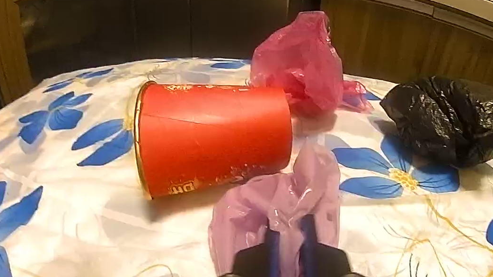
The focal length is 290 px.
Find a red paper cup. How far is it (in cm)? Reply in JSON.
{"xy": [199, 137], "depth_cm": 14.2}
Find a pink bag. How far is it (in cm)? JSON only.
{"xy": [299, 60], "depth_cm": 22.5}
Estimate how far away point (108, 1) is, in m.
0.892
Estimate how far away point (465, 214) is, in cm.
17.0
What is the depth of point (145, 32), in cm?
97.1
